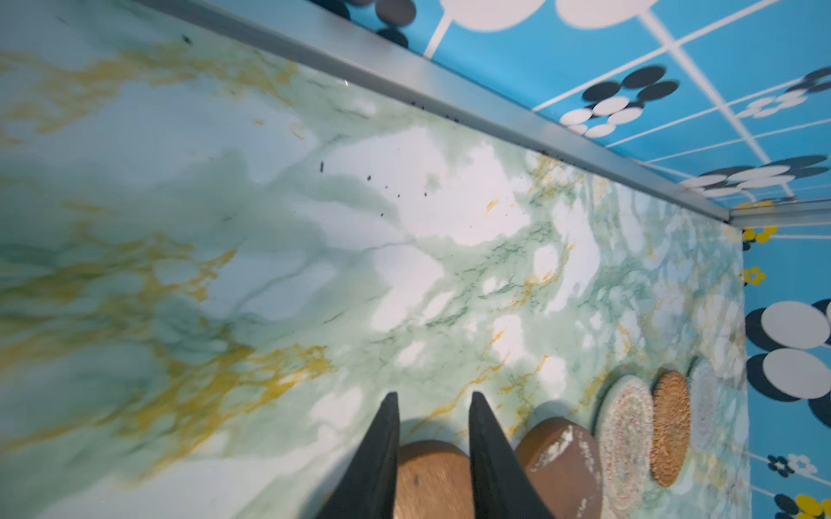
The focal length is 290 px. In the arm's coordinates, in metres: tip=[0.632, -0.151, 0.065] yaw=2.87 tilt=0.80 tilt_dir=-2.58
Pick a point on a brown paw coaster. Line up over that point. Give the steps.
Brown paw coaster: at (558, 455)
Going straight down, the gripper lands at: (373, 371)
Gap right in the picture ≈ 0.121 m
Gap up in the picture ≈ -0.067 m
Picture right, in the arm's axes = (cos(yaw), sin(yaw)) = (cos(2.87), sin(2.87)) = (-0.963, 0.268)
Picture up, in the arm's axes = (-sin(yaw), cos(yaw)) = (-0.268, -0.963)
Move = gap right * picture right + gap up * picture up = 0.121 * (-0.963, 0.268) + (-0.067) * (-0.268, -0.963) = (-0.099, 0.097) m
Goal = tip + move = (0.632, -0.151) + (-0.099, 0.097) = (0.533, -0.054) m
Length of the move = sqrt((-0.099)^2 + 0.097^2) = 0.139 m
Lined up already (within 0.02 m)? 0.139 >= 0.02, so no
